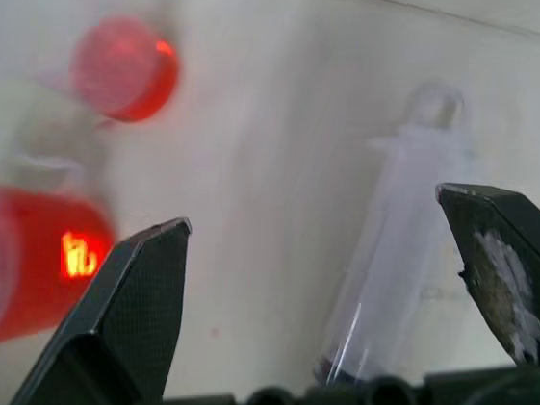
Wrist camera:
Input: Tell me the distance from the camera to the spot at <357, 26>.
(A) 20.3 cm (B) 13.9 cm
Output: A
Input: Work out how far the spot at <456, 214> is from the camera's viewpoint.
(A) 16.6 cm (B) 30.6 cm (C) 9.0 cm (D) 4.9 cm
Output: C
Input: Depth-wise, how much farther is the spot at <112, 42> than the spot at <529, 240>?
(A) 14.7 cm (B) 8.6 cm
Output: A
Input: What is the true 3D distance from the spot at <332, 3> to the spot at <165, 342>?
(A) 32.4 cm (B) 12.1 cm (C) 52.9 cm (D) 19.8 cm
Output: D
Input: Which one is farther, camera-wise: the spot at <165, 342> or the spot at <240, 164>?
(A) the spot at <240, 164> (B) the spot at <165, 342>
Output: A
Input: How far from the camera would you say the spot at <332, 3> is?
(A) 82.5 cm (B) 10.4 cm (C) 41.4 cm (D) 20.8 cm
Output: D
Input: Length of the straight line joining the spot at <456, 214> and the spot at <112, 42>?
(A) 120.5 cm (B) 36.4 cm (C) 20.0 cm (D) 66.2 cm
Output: C
